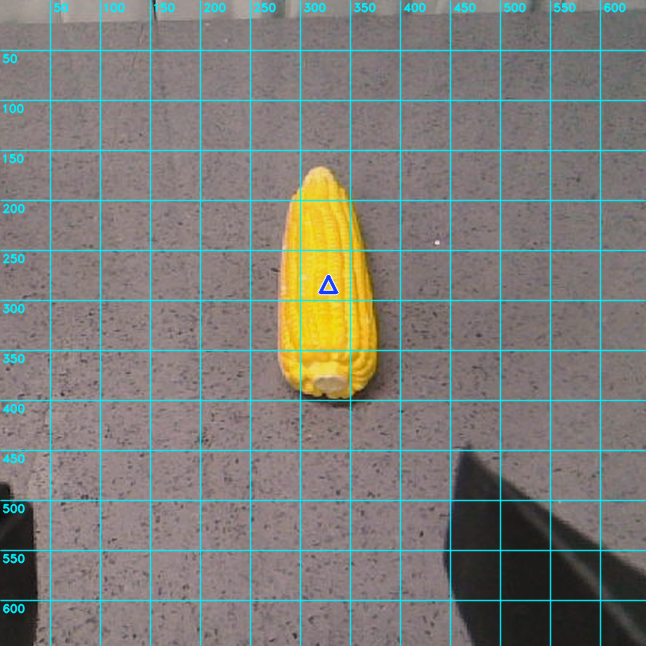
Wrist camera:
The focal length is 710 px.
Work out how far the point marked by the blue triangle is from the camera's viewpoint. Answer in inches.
14.8 inches

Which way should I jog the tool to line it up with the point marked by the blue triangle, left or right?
Right

